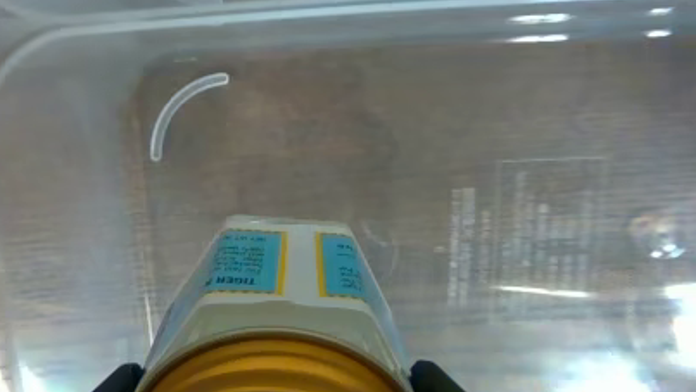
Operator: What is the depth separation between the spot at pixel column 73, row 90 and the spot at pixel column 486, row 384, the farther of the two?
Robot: approx. 2.9 cm
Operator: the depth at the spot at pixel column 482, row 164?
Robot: approx. 16.0 cm
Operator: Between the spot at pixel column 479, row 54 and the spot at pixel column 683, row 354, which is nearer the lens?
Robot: the spot at pixel column 479, row 54
